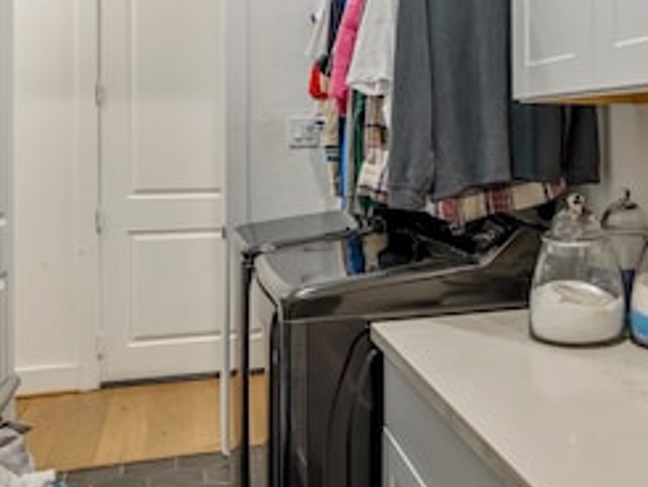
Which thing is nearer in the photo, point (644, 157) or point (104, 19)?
point (644, 157)

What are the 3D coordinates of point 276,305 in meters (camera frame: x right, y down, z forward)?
(-0.08, 0.12, 1.68)

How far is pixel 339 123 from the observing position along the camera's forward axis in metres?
2.51

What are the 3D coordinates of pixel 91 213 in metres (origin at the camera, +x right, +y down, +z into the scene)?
(-1.05, -0.17, 3.92)

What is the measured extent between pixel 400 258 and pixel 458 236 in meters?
0.18

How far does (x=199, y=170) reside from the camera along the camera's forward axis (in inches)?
156

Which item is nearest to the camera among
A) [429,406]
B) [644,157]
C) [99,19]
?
[429,406]

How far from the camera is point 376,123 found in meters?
1.93

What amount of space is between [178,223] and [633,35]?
3111mm

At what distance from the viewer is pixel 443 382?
3.93ft

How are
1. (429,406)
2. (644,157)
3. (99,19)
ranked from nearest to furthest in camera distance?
1. (429,406)
2. (644,157)
3. (99,19)

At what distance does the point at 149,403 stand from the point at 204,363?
35cm

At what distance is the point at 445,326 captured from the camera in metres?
1.53

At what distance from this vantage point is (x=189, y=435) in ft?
11.3

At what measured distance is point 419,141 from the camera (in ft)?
5.22

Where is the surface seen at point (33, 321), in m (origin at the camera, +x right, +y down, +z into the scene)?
(-1.29, 0.32, 3.97)

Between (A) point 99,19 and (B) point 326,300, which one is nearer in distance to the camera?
(B) point 326,300

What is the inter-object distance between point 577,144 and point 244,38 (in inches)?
61.2

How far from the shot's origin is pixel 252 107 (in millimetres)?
2917

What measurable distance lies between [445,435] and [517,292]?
1.87 ft

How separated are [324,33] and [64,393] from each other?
2.32 meters

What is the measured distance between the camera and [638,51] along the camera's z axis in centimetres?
108

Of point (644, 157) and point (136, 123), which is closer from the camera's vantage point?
point (644, 157)
